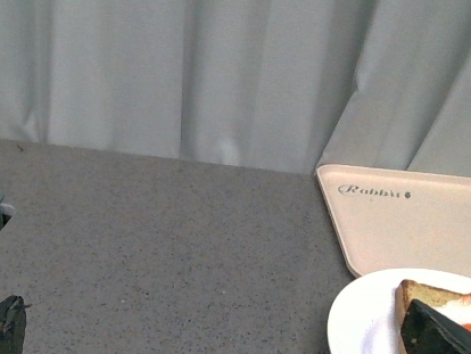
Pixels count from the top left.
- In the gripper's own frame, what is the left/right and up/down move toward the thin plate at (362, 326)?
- right: 0.157 metres, down: 0.196 metres
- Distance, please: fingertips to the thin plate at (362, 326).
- 0.331 metres
